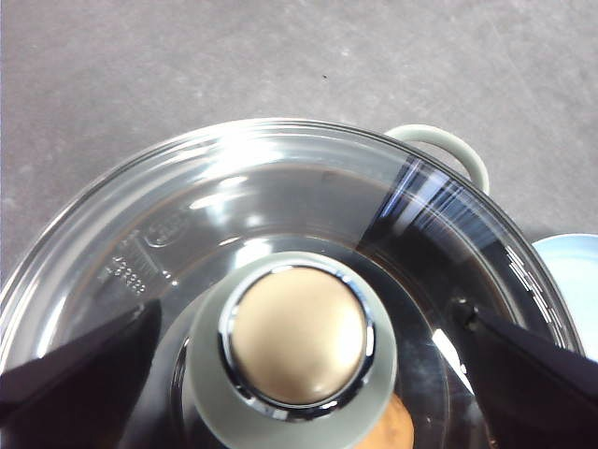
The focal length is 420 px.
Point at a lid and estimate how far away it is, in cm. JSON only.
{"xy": [229, 195], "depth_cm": 22.9}
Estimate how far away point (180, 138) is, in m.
0.22
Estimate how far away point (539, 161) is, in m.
0.40
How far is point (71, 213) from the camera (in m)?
0.19
